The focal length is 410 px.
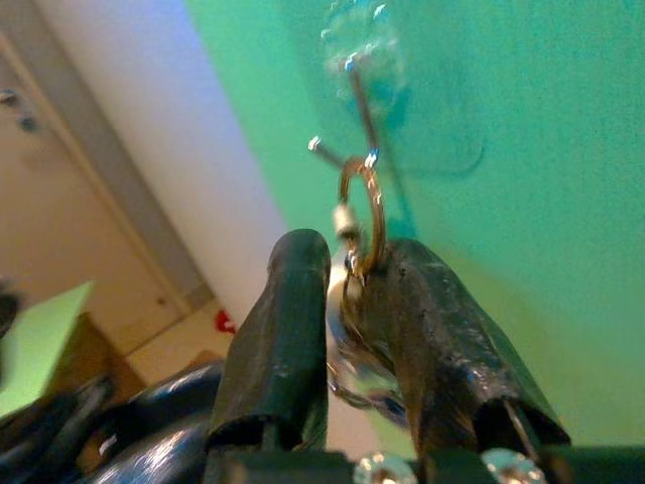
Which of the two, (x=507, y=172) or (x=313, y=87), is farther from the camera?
(x=313, y=87)

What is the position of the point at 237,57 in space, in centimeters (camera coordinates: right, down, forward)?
(-3.6, -7.5, 17.0)

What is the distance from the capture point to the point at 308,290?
73 millimetres

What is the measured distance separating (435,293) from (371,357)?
0.039 metres

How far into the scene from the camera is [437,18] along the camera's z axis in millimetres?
86

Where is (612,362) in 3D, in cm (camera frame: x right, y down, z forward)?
(7.0, 3.0, 9.9)

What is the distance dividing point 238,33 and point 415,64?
0.092 m

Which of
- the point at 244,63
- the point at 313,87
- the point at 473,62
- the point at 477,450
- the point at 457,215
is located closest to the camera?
the point at 477,450

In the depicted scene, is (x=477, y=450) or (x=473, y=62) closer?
(x=477, y=450)

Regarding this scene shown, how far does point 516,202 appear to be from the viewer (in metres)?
0.094

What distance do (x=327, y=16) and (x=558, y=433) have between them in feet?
0.348

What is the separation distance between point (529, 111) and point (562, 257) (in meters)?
0.035

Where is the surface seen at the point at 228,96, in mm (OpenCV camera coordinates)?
(-46, -69, 200)

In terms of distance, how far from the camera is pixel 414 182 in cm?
11.3

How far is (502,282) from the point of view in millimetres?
109

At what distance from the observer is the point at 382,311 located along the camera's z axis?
10.0 centimetres

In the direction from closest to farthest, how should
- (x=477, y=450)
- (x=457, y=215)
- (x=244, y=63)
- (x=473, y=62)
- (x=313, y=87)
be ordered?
1. (x=477, y=450)
2. (x=473, y=62)
3. (x=457, y=215)
4. (x=313, y=87)
5. (x=244, y=63)

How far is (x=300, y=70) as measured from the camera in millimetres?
133

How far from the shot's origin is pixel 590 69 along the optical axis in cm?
7.1

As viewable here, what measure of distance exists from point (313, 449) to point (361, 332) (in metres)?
0.043

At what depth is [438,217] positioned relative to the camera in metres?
0.112

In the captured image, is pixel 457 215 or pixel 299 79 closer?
pixel 457 215

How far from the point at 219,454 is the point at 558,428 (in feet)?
0.173
